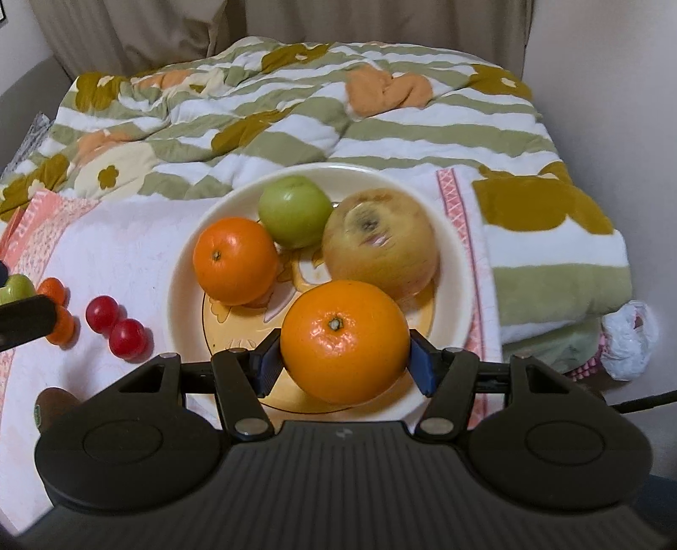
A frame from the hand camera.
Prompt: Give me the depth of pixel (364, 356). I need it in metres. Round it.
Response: 0.11 metres

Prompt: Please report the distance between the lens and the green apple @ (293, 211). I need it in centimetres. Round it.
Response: 20 centimetres

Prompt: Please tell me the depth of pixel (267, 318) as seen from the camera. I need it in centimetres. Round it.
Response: 21 centimetres

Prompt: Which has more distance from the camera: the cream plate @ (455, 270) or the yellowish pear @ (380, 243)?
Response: the cream plate

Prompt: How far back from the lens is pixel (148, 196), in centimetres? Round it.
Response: 57 centimetres

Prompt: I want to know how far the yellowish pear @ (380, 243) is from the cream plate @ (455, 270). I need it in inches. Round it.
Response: 2 inches

